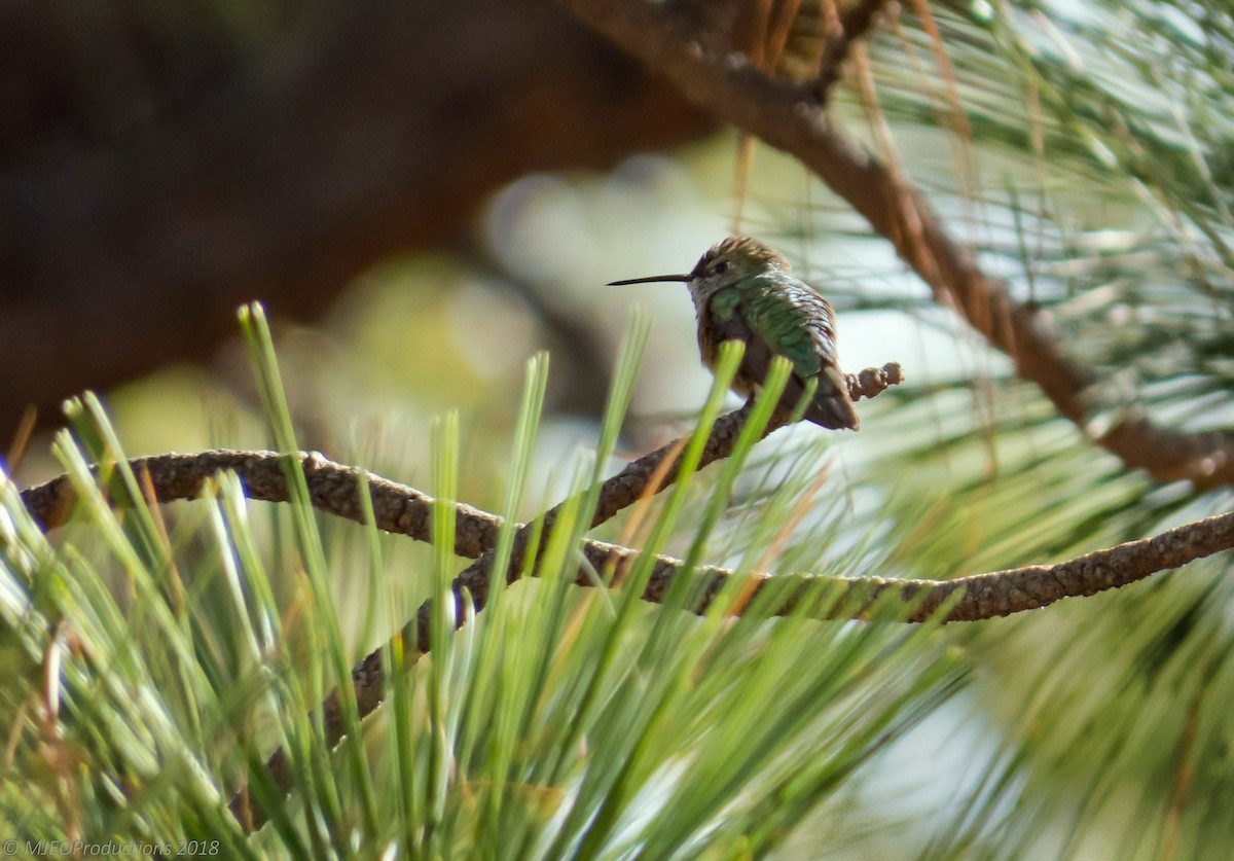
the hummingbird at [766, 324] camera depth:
417 mm
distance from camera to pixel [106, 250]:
534 mm
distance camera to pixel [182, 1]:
588 mm
